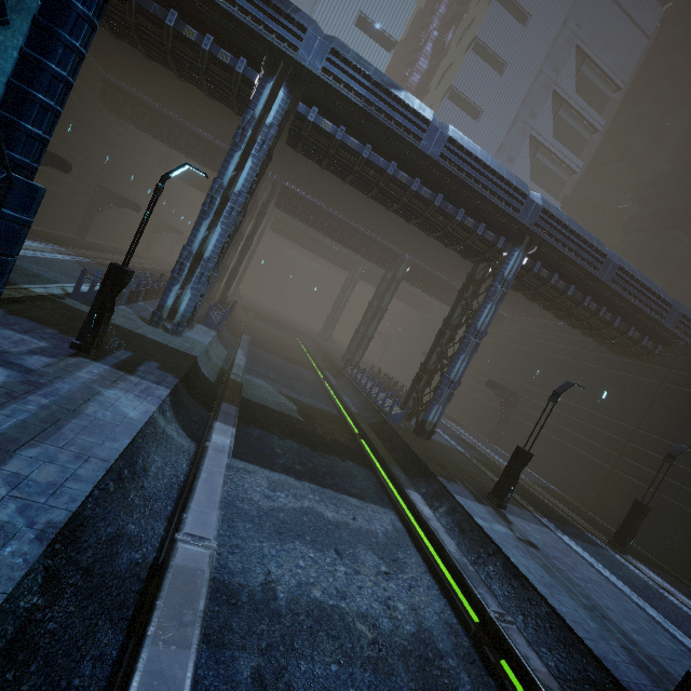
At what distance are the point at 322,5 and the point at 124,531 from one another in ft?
159

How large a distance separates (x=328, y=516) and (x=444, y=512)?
480 cm

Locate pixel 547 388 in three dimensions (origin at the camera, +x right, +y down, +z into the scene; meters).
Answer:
(16.53, 3.48, 28.20)

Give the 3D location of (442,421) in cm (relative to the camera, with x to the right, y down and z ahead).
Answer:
(800, 630, 2861)

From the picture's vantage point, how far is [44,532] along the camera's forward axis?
13.4 ft

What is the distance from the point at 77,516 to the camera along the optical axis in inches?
184

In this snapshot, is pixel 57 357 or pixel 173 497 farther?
pixel 57 357

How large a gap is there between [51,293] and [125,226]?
32.0 meters

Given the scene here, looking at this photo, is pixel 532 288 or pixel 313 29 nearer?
pixel 313 29

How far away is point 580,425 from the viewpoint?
24344 mm

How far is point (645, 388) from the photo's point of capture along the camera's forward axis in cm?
2175

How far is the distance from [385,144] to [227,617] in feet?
54.8

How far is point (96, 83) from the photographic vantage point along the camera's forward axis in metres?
24.1

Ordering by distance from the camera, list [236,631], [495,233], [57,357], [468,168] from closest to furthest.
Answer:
1. [236,631]
2. [57,357]
3. [468,168]
4. [495,233]

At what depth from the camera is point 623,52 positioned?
146 ft

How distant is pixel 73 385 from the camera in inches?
291

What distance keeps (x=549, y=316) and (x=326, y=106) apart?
82.4 feet

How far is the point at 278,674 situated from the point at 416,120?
18.1m

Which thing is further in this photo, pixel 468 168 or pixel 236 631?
pixel 468 168

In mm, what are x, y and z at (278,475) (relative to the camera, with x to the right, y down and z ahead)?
(-1981, 3819, 10141)

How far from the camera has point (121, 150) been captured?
30984 millimetres

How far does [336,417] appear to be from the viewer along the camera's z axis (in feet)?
62.2

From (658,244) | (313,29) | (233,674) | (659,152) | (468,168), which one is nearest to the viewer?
(233,674)
